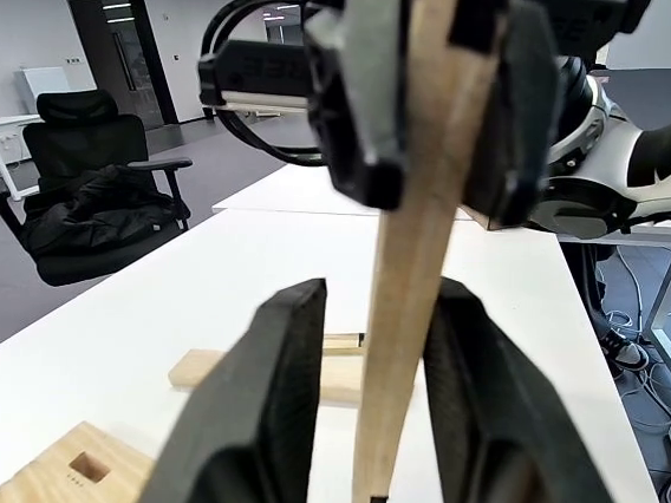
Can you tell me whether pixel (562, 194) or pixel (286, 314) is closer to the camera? pixel (286, 314)
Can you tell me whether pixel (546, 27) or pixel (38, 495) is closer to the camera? pixel (546, 27)
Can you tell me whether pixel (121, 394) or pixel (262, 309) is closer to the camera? pixel (262, 309)
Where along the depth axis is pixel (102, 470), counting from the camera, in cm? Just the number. 26.7
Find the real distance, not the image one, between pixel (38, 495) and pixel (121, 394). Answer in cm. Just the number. 14.2
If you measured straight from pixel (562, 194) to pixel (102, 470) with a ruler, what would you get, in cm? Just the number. 40.8
